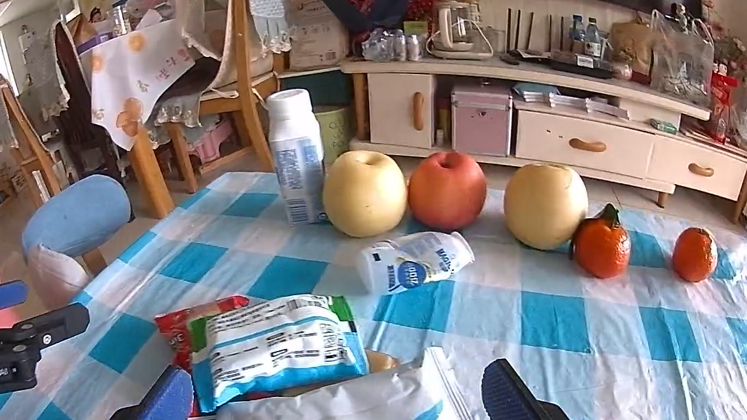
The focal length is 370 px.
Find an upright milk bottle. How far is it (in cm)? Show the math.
Position in the image: (295, 159)
Edge pixels: (273, 160), (324, 153)
Apparent span = sqrt((324 - 273)^2 + (160 - 153)^2) = 51 px
Actual span: about 4.8 cm
Depth = focal length * actual span / apparent span = 370 * 4.8 / 51 = 34.8 cm
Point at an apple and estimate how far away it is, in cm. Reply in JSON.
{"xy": [448, 188], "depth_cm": 30.9}
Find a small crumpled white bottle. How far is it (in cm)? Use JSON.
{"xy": [417, 262], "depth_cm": 27.5}
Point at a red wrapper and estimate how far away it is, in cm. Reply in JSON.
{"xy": [177, 328], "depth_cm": 24.9}
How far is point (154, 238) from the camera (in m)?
0.399
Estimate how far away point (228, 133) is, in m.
1.838
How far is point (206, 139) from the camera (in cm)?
168.3
